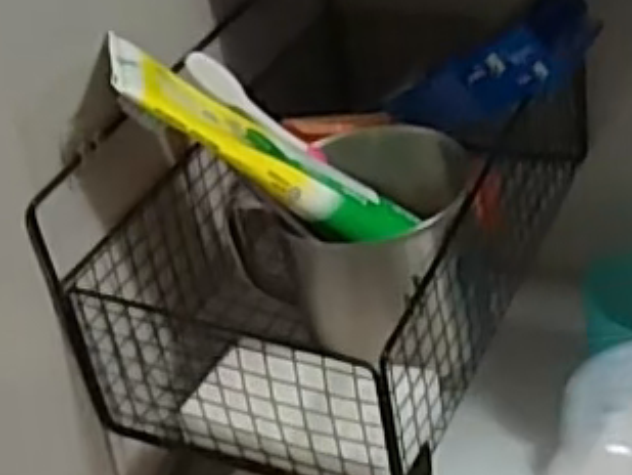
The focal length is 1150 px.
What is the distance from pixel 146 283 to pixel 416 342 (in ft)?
0.441

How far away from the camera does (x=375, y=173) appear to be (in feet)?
1.738

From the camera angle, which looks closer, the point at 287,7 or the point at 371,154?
the point at 371,154

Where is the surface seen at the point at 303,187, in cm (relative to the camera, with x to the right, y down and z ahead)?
(-0.5, -2.1, 49.4)

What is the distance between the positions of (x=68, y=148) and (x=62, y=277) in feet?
0.177

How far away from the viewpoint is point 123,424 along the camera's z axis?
0.531 metres

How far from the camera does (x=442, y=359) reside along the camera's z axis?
20.02 inches

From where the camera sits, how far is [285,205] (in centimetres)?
49.6

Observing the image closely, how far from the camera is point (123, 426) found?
532 mm

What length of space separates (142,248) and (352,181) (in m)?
0.102

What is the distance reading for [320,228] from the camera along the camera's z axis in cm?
50.5

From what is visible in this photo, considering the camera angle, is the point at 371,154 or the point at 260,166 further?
the point at 371,154

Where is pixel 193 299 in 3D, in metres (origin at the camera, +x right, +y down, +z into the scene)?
(-0.062, 0.031, 0.584)

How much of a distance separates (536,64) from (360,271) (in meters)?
0.126

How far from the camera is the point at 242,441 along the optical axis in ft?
1.626

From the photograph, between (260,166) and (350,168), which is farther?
(350,168)

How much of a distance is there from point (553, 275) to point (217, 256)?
0.184m

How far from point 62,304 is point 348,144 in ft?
0.487

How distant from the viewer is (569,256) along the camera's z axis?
2.068 ft

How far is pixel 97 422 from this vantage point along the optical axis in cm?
53.4

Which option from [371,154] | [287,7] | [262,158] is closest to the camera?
[262,158]

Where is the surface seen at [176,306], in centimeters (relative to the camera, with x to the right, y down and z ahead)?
(-6.8, 3.4, 57.0)

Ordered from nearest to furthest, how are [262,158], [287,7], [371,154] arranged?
1. [262,158]
2. [371,154]
3. [287,7]
